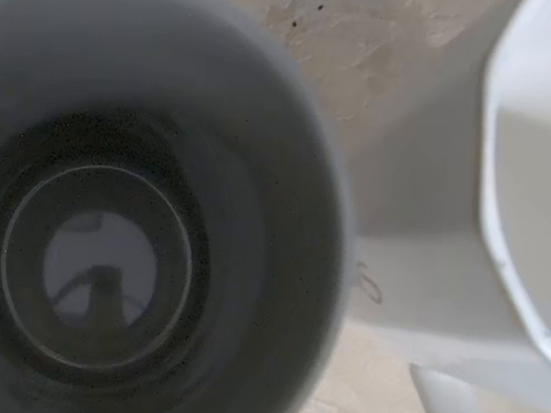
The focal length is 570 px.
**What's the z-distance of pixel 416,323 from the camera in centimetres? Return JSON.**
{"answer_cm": 13.6}

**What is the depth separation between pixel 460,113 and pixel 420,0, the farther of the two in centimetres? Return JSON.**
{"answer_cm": 12.9}

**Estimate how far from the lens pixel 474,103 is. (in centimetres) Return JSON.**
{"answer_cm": 10.6}

